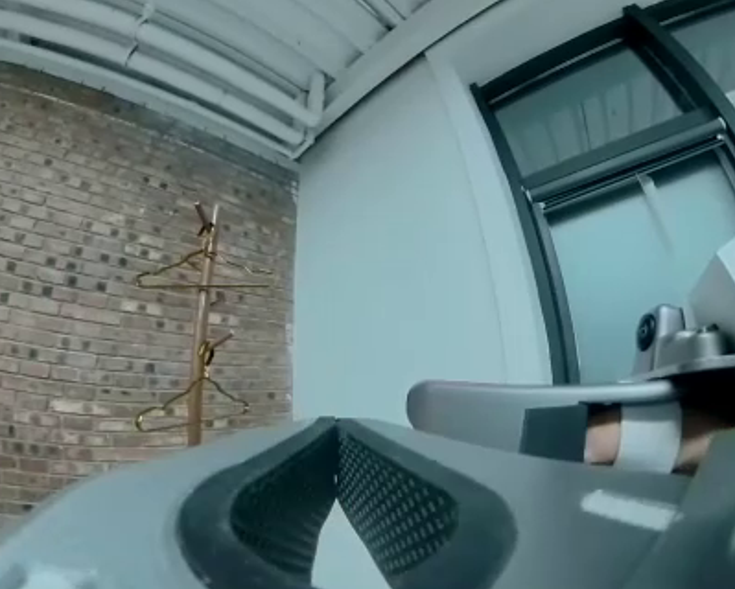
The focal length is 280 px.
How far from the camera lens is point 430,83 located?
108.4 centimetres

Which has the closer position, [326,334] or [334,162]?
[326,334]

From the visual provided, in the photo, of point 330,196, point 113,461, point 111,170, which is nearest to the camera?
point 113,461

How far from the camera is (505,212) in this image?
79.5 centimetres

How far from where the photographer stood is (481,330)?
0.807 meters

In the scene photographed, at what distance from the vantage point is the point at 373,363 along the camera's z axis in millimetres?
1045

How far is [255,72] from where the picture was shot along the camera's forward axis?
1.247 metres

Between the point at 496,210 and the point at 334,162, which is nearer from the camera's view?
the point at 496,210

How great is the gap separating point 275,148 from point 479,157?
1.099 metres

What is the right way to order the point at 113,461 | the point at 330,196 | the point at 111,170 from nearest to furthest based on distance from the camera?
the point at 113,461
the point at 111,170
the point at 330,196

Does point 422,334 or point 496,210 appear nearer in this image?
point 496,210

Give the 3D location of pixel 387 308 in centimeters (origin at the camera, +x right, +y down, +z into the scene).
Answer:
(7.7, 5.2, 105.0)

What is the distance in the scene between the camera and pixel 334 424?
0.099m

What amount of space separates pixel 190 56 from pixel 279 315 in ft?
4.169

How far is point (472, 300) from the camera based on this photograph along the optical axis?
84.1 cm

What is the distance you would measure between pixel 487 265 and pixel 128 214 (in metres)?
1.375

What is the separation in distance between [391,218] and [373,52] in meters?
0.977

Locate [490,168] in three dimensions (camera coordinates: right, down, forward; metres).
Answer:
(0.411, -0.407, 0.840)

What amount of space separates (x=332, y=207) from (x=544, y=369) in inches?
45.55

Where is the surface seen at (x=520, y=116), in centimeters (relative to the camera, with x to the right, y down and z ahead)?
(77.5, -86.0, 116.3)

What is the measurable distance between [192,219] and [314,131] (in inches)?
32.34

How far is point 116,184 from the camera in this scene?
84.6cm

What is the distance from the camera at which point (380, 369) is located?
101.7 centimetres
